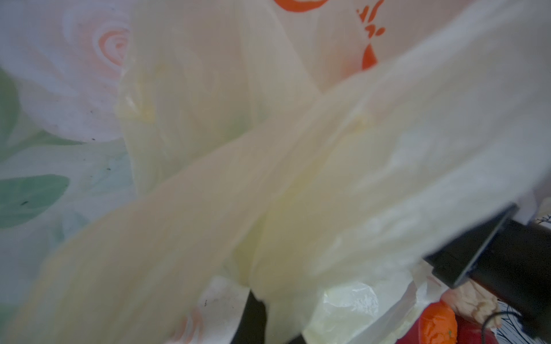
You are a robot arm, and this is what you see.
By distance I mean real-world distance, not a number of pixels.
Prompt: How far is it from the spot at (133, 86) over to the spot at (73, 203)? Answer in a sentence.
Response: The spot at (73, 203) lies at a distance from the spot at (133, 86) of about 78mm.

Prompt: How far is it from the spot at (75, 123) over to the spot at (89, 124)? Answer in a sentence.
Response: The spot at (89, 124) lies at a distance from the spot at (75, 123) of about 6mm.

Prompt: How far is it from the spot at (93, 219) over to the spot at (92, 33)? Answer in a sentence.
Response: The spot at (92, 33) lies at a distance from the spot at (93, 219) of about 110mm.

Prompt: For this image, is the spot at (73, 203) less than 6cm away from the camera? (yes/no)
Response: No.

